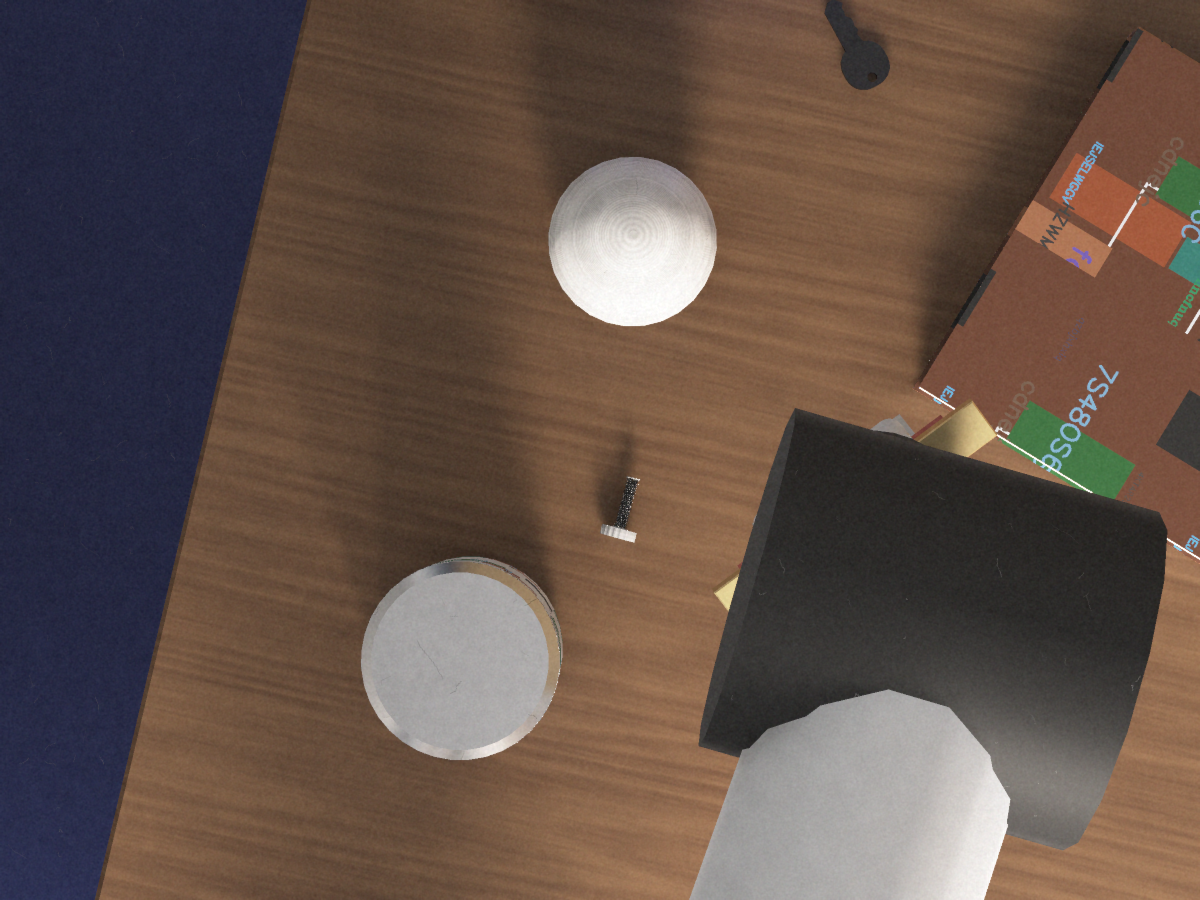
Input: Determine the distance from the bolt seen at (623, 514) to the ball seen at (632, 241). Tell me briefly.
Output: Roughly 0.12 m in a straight line.
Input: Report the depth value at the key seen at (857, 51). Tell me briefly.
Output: Estimated at 1.34 m.
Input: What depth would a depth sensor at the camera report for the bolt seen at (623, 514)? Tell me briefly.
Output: Close to 1.33 m.
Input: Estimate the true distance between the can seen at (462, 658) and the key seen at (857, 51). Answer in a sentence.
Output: I'd say 0.31 m.
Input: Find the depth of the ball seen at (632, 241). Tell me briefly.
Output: Roughly 1.27 m.
